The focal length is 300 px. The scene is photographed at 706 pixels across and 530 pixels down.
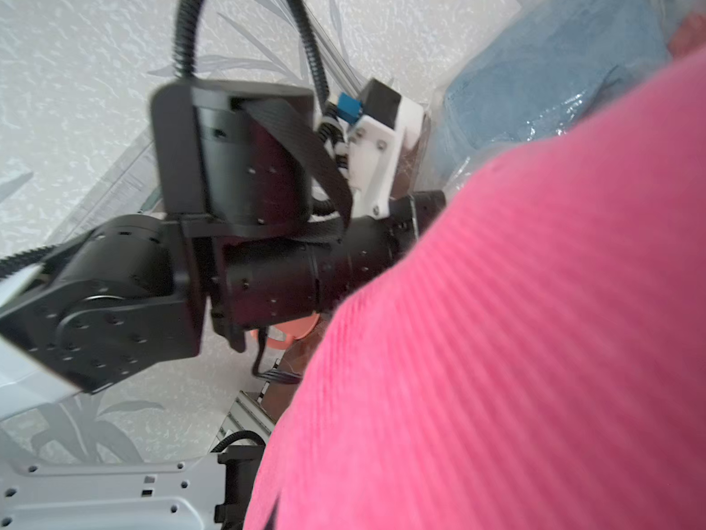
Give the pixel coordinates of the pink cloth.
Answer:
(550, 324)

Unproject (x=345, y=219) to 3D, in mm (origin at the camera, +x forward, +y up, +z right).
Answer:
(159, 22, -5)

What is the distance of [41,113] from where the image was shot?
0.43m

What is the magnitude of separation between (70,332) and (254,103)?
12.5 centimetres

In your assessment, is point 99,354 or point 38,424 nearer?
point 99,354

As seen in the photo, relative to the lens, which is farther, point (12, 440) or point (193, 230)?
point (12, 440)

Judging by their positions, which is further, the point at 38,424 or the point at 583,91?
the point at 38,424

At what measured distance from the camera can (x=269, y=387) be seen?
1.895 feet

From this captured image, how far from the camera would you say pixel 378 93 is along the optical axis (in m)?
0.21

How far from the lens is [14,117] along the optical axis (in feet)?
1.35

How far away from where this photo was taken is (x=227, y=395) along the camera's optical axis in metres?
0.62

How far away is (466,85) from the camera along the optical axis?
1.582 feet

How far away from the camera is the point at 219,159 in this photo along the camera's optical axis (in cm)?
12.7

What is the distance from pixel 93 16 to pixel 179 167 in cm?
57.9

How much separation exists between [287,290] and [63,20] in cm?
60.5

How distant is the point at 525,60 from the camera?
0.41m

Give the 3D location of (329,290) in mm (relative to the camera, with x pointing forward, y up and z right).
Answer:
(177, -14, -14)

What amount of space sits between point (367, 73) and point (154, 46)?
45.5 centimetres
